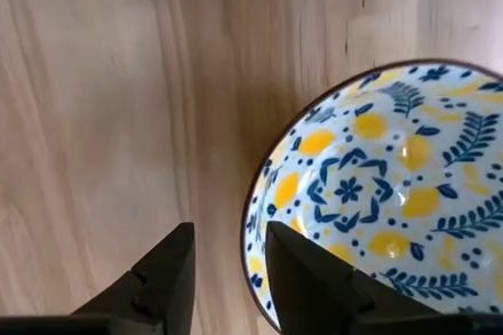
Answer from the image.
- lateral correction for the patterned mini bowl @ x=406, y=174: Right.
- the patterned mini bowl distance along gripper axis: 67 millimeters.
